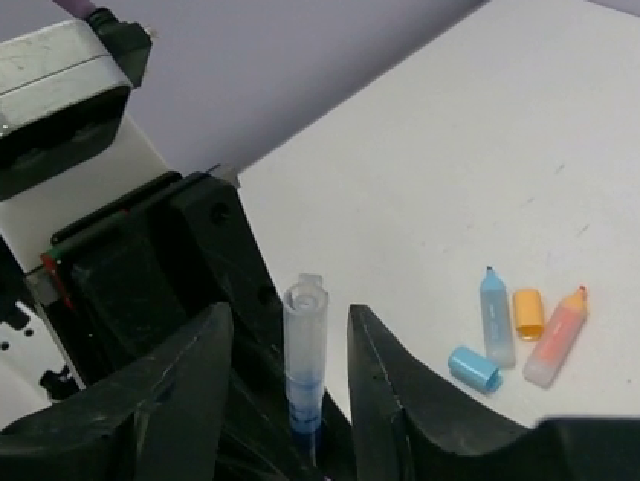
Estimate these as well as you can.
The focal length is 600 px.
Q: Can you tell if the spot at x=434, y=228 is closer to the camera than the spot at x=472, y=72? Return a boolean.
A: True
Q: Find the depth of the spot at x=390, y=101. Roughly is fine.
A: 79cm
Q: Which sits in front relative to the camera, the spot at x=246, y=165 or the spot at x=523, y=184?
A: The spot at x=523, y=184
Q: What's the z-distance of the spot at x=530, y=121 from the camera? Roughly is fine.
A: 70cm
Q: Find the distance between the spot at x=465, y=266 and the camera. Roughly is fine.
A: 60cm
